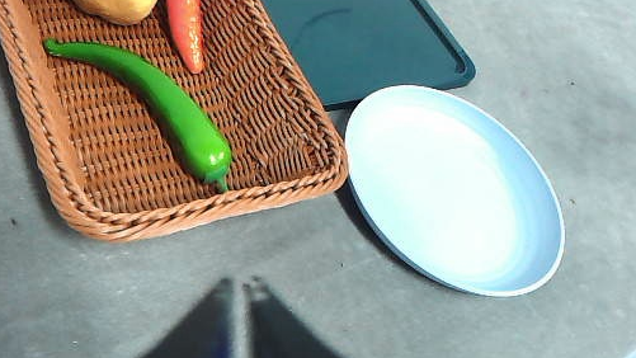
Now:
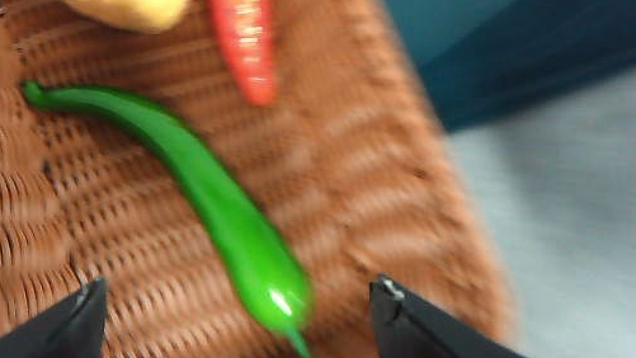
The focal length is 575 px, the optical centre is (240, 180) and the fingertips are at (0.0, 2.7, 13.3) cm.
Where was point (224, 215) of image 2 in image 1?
[178, 110]
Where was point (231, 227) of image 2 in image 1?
[182, 116]
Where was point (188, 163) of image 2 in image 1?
[156, 82]
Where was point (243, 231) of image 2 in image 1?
[189, 118]
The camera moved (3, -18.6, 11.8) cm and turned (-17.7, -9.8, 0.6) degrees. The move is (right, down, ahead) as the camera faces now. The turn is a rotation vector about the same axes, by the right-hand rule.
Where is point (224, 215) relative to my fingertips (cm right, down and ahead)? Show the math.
Match in image 1: (178, 110)
Lens distortion: small
Without the rotation = (178, 110) rotated by (17.7, 9.8, -0.6) degrees = (275, -83)
Disparity in y = -83 - 215 = -298 px
Pixels from centre = -83 - 180 = -263 px
Depth = (focal length · move down - pixels from centre · move ahead) / disparity = (575 · (-18.6) - (-263) · 11.8) / (-298) = (-10695 - (-3103.4)) / (-298) = -7591.6 / (-298) = 25.5 cm
Right of the camera = (x - centre x) · depth / focal length = (224 - 240) · 25.5 / 575 = -0.7 cm
Down from the camera = (y - centre y) · depth / focal length = (215 - 180) · 25.5 / 575 = 1.6 cm
From the fingertips = (right, down, depth) - fingertips = (-0.7, 1.6, 25.5) - (0.0, 2.7, 13.3) = (-0.7, -1.1, 12.2) cm
Is that point where the fingertips would close? no
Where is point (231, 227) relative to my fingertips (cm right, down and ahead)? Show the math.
Match in image 1: (182, 116)
Lens distortion: small
Without the rotation = (182, 116) rotated by (17.7, 9.8, -0.6) degrees = (279, -76)
Disparity in y = -76 - 227 = -303 px
Pixels from centre = -76 - 180 = -256 px
Depth = (focal length · move down - pixels from centre · move ahead) / disparity = (575 · (-18.6) - (-256) · 11.8) / (-303) = (-10695 - (-3020.8)) / (-303) = -7674.2 / (-303) = 25.3 cm
Right of the camera = (x - centre x) · depth / focal length = (231 - 240) · 25.3 / 575 = -0.4 cm
Down from the camera = (y - centre y) · depth / focal length = (227 - 180) · 25.3 / 575 = 2.1 cm
From the fingertips = (right, down, depth) - fingertips = (-0.4, 2.1, 25.3) - (0.0, 2.7, 13.3) = (-0.4, -0.6, 12.0) cm
Is that point where the fingertips would close? no
